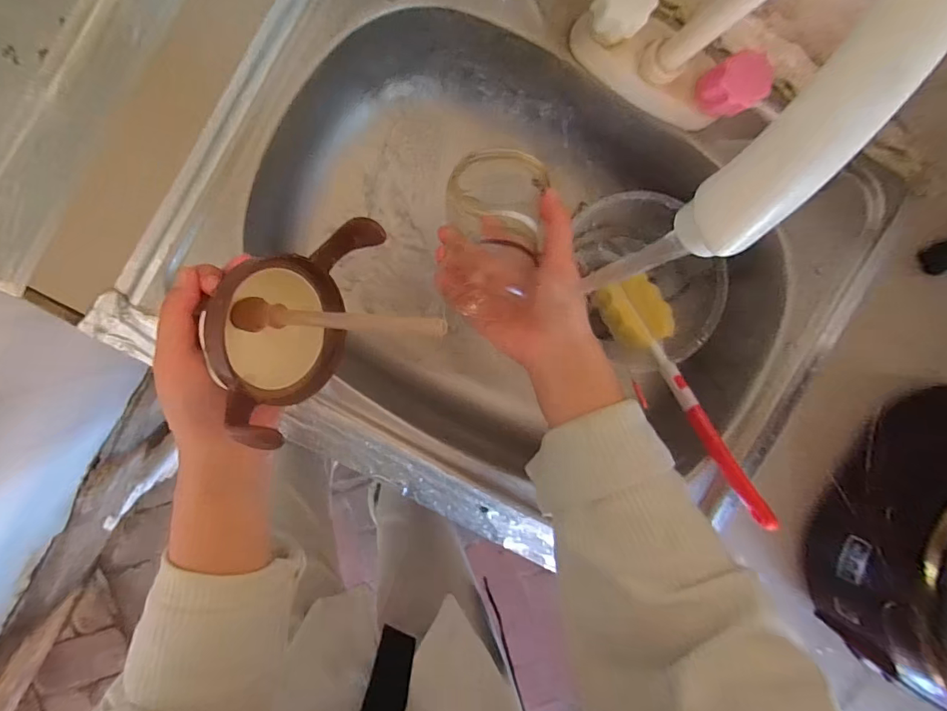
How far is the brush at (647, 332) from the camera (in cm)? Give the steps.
Edge pixels: (613, 283), (777, 529)
True span across the line of sight ≈ 26.7 cm
Span in pixels = sqrt((777 - 613)^2 + (529 - 283)^2) = 296 px
Focal length ≈ 450 px
Depth = focal length * true span / span in pixels = 450 * 26.7 / 296 = 40.6 cm
